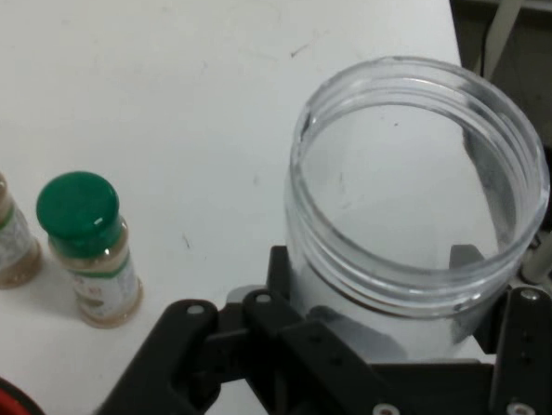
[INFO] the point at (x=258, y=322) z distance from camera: 0.133 metres
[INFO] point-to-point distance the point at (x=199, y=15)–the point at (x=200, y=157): 0.169 metres
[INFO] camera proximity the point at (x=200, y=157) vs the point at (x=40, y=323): the point at (x=40, y=323)
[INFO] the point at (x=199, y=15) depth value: 0.516 metres
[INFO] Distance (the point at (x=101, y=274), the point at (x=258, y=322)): 0.178 metres
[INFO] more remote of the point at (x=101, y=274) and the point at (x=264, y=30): the point at (x=264, y=30)
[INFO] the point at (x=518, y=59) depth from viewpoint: 1.367 metres
